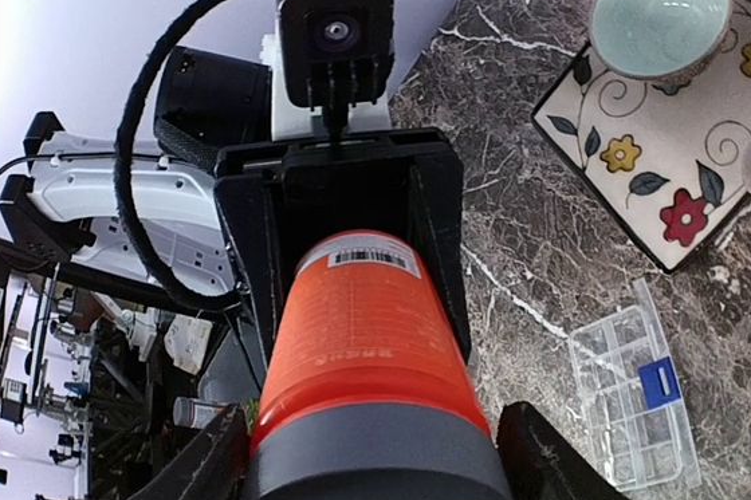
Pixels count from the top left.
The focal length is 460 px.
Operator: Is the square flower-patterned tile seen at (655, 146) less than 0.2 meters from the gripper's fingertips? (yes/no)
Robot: no
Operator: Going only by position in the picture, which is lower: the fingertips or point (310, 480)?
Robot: point (310, 480)
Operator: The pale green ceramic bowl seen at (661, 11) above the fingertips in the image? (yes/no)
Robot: yes
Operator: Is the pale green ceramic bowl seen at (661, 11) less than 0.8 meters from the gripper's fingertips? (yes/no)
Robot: yes
